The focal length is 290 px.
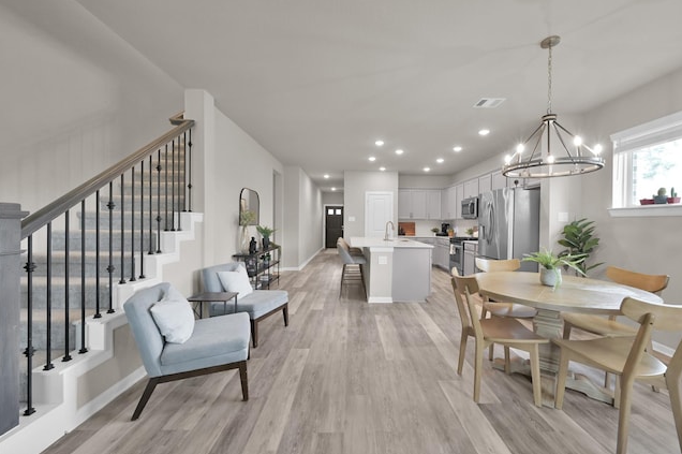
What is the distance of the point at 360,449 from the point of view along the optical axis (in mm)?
1613

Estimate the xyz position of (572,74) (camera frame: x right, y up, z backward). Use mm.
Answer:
(2322, 1530, -2864)

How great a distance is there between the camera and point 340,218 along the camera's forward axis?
1375 cm

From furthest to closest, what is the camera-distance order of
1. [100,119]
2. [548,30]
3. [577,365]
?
[100,119] > [577,365] > [548,30]

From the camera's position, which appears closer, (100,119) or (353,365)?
(353,365)

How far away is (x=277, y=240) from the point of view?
716cm

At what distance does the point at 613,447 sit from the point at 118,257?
383 cm

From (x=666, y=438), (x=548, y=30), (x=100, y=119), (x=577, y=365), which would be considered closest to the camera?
(x=666, y=438)

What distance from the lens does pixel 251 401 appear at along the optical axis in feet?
6.68

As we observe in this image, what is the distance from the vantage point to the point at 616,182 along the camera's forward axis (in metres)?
3.46

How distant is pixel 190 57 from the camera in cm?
261

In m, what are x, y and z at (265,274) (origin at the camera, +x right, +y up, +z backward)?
(-1.47, -0.92, -5.55)

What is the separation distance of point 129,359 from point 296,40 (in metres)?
2.86

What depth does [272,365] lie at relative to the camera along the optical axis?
256cm

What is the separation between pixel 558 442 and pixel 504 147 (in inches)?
200

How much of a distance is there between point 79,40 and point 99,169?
4.20 feet

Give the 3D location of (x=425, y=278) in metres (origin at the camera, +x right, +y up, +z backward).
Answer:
(1.36, -0.83, -4.61)

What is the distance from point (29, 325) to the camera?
1.55m

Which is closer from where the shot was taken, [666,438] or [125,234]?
[666,438]

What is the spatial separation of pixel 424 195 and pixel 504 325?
21.3 feet

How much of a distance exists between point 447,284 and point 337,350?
370cm

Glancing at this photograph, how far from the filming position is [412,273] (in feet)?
15.1

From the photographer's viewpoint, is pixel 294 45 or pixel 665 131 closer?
pixel 294 45
